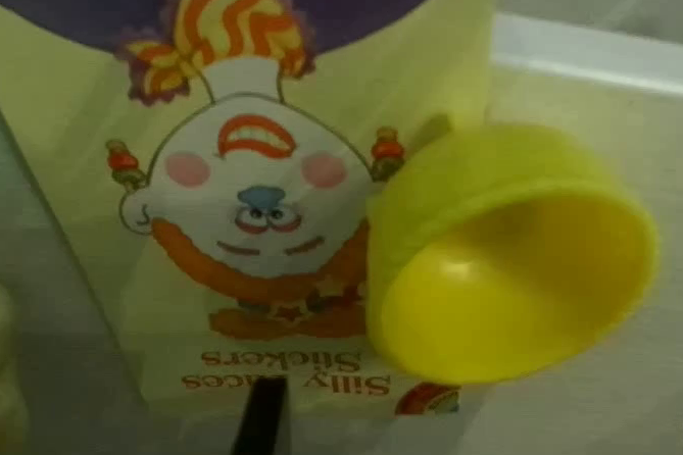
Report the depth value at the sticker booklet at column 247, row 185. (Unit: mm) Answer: 172 mm
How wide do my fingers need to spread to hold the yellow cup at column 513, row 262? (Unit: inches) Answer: 2.3 in
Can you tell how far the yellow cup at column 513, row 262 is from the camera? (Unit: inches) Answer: 6.7 in
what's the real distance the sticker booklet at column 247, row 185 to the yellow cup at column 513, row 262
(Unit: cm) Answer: 6.3 cm
